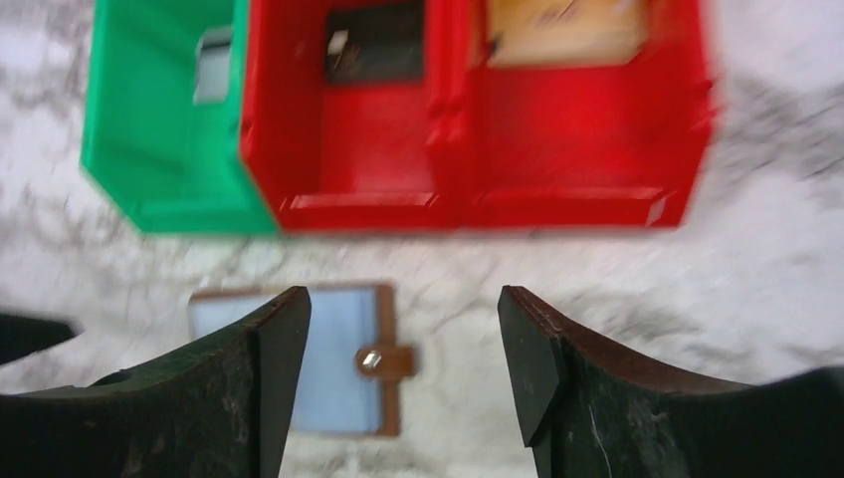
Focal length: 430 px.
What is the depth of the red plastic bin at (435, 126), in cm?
21.9
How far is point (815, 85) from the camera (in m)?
0.248
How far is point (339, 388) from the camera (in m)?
0.289
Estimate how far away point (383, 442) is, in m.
0.289
